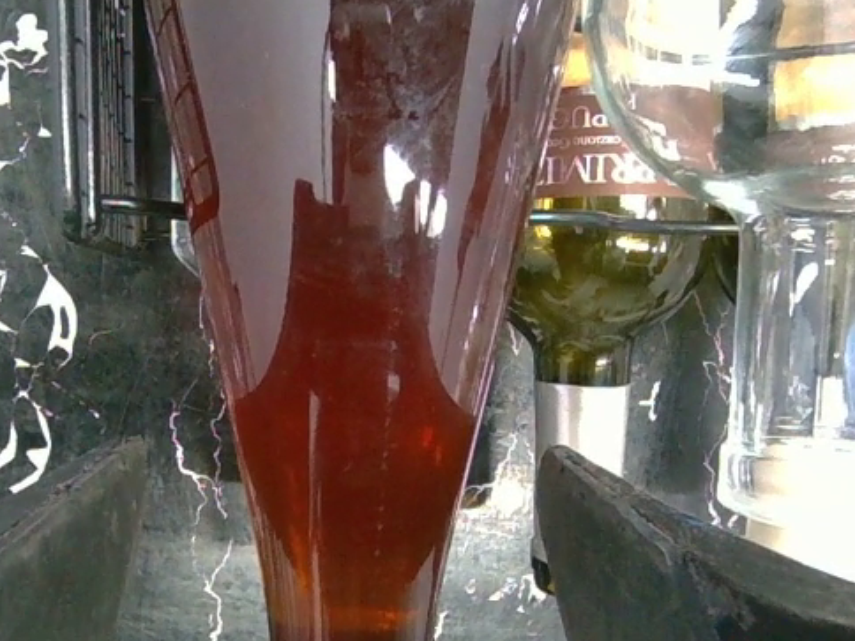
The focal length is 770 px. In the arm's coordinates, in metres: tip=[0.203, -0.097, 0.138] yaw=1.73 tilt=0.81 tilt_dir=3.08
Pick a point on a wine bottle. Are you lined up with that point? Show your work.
Wine bottle: pixel (361, 53)
Spot straight below the gripper: (337, 461)
Gap right in the picture ≈ -0.007 m (as if seen from straight overhead; perspective puts the point's pixel right of the landing spot)
Gap up in the picture ≈ 0.065 m
Picture right, in the arm's axes = (cos(yaw), sin(yaw)) = (cos(1.73), sin(1.73)) = (-0.159, 0.987)
Picture up, in the arm's axes = (-sin(yaw), cos(yaw)) = (-0.987, -0.159)
Move = gap right × picture right + gap up × picture up = -0.007 × (-0.159, 0.987) + 0.065 × (-0.987, -0.159) = (-0.063, -0.017) m
Target = tip + move = (0.203, -0.097) + (-0.063, -0.017) = (0.140, -0.114) m
Distance to move = √((-0.063)² + (-0.017)²) = 0.065 m
Lined up (within 0.02 m)? 0.065 ≥ 0.02, so no
